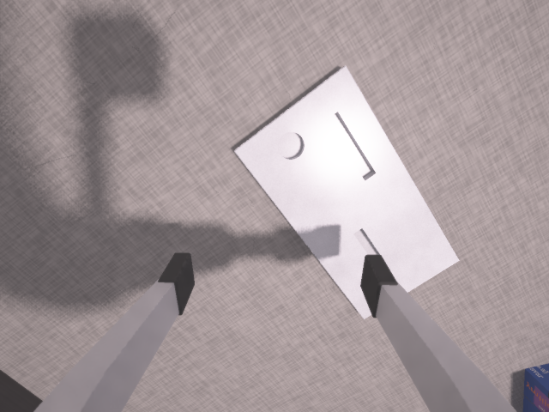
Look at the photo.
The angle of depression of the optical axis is 72°.
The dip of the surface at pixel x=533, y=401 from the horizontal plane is 90°.
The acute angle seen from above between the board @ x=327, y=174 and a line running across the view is 54°.
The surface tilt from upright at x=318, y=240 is 90°.
